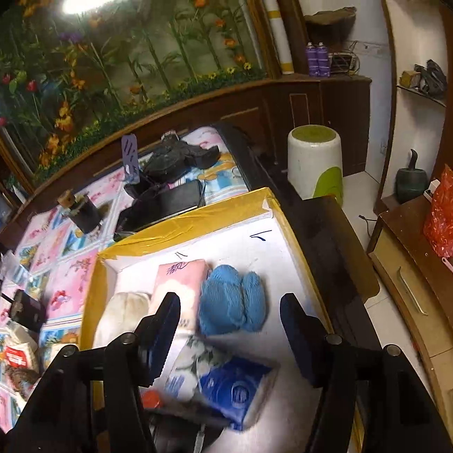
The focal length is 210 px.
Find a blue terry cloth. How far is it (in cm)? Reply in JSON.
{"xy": [231, 302], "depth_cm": 15.7}
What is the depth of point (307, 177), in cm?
100.0
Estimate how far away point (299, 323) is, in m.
0.086
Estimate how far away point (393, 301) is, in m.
0.744
